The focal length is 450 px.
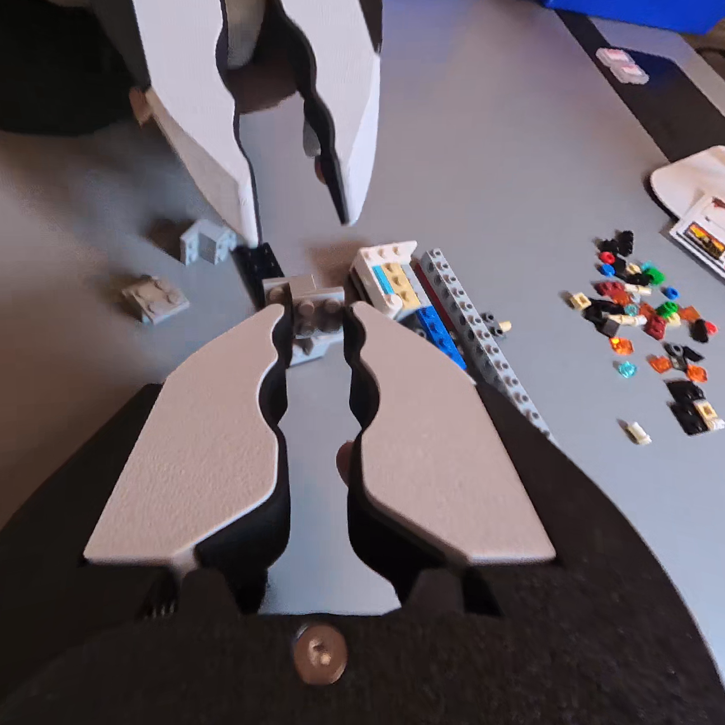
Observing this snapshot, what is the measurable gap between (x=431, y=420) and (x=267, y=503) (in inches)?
1.38

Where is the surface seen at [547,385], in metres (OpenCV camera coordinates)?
(0.088, 0.010, 0.229)

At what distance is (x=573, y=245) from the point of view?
289 mm

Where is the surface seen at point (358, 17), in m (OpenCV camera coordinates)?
(-0.002, -0.116, 0.144)

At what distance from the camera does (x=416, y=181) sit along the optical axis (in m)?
0.270

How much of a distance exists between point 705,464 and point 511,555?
22.4 cm

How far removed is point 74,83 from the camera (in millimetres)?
196

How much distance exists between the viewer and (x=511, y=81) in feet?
1.218

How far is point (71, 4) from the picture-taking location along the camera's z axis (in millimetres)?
199

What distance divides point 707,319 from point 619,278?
0.060 metres

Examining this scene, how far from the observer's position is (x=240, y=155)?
5.32 inches

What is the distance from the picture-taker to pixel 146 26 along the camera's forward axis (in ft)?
0.414

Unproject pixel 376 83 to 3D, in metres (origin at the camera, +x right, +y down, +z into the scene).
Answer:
(0.004, -0.095, 0.149)

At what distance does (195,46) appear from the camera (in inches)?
5.13

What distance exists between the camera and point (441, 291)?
224mm

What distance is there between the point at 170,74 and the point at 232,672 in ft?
0.499
